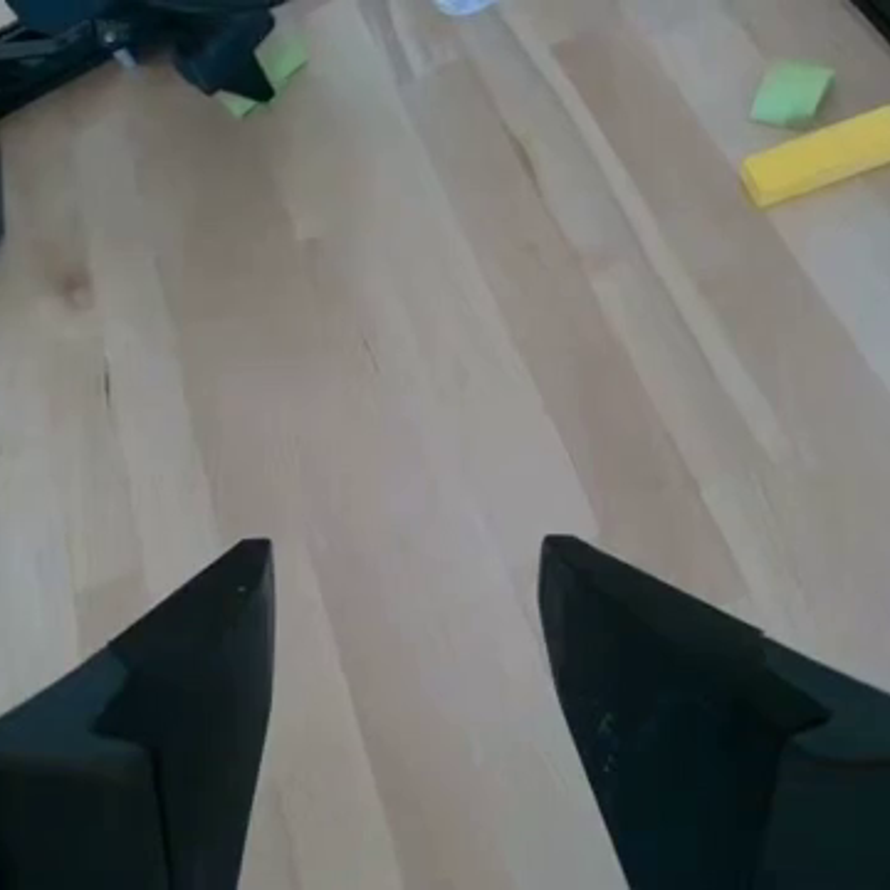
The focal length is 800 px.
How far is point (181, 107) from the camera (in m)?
0.579
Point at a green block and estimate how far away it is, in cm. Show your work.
Pixel: (794, 87)
Endpoints: (776, 124), (807, 62)
Apparent size = √((807 - 776)² + (124 - 62)²) = 69 px
True size ≈ 3.7 cm
Depth = focal length · true size / apparent size = 800 · 3.7 / 69 = 42.9 cm
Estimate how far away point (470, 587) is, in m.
0.389
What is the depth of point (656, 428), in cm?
38.8
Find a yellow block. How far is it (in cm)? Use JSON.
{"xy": [861, 144], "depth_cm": 39.3}
